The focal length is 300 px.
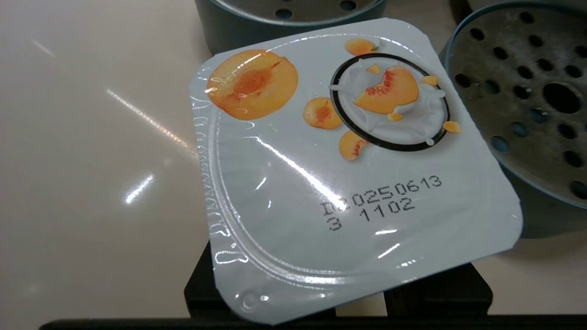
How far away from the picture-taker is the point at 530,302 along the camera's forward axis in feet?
0.49

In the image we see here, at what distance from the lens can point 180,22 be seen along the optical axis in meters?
0.22

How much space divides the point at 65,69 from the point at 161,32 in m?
0.07

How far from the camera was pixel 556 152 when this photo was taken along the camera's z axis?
13.1 centimetres

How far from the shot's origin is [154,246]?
0.15 meters

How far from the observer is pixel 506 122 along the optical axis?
13.7 cm

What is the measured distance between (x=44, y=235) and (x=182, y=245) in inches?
2.71

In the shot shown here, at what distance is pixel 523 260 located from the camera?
6.18 inches

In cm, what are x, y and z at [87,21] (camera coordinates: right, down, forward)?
(-14.8, -10.2, 21.2)

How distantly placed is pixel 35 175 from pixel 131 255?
0.07 metres

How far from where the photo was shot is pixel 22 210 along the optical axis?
0.499 feet

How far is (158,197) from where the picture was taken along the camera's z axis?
160 mm

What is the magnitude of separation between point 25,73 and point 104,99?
56 mm

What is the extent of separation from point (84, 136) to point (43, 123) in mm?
27

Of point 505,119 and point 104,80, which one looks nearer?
point 505,119

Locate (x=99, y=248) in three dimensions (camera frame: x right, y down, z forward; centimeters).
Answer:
(-9.7, 4.1, 14.7)

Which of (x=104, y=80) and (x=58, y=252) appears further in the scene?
(x=104, y=80)

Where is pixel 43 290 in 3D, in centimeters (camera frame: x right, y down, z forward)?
(-11.6, 5.8, 13.7)

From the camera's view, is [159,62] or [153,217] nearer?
[153,217]

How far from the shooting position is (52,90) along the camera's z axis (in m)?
0.18
